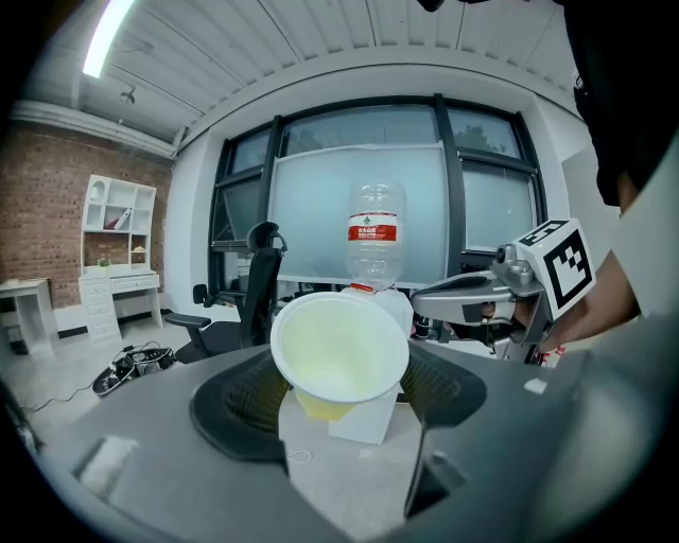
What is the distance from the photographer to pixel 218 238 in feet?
5.57

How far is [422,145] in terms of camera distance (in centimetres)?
106.1

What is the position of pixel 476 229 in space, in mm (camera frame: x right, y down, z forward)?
(1042, -319, 1004)

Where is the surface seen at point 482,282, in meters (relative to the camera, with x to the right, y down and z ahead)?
(0.167, 0.014, 0.155)

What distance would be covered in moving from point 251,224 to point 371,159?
1.35m

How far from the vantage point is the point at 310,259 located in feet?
4.59

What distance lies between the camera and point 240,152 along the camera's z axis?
63.95 inches

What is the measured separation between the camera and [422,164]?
3.555 feet

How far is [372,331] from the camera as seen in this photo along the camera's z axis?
90mm

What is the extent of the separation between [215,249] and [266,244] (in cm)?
144.5

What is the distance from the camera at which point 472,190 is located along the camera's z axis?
980mm

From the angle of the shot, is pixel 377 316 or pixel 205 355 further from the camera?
pixel 205 355

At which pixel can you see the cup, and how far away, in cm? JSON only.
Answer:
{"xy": [340, 351], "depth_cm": 9.4}

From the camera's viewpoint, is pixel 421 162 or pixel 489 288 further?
pixel 421 162

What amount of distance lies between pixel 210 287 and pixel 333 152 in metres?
2.09

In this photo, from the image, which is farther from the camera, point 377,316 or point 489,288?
point 489,288

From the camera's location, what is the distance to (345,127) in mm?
1244

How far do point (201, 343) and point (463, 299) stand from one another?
0.93 metres
